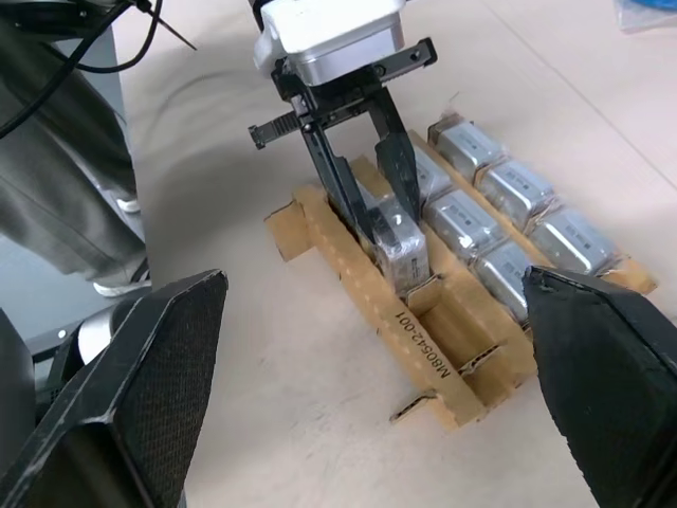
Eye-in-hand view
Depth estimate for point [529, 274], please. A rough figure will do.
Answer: 10 cm
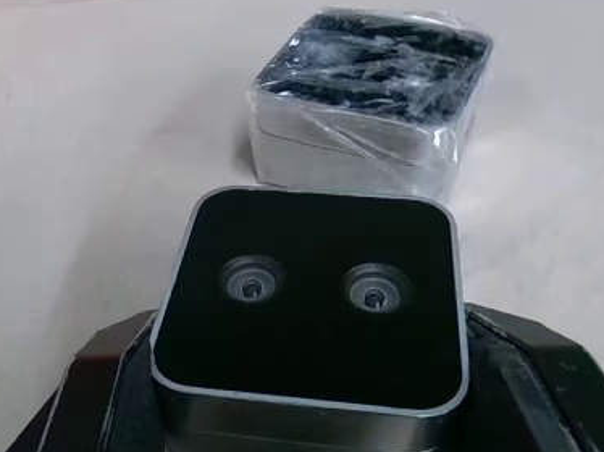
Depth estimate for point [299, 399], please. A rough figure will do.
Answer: 8 cm
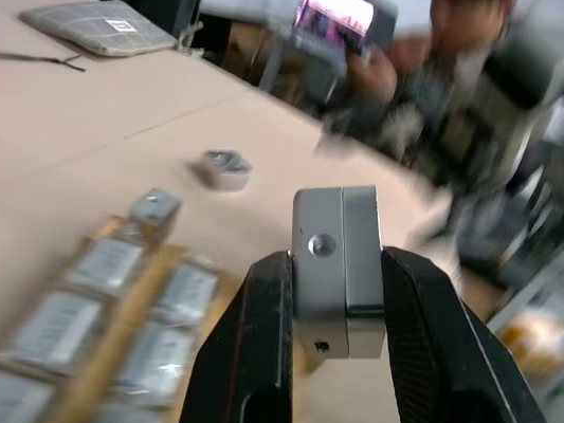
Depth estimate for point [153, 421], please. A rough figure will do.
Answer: 16 cm
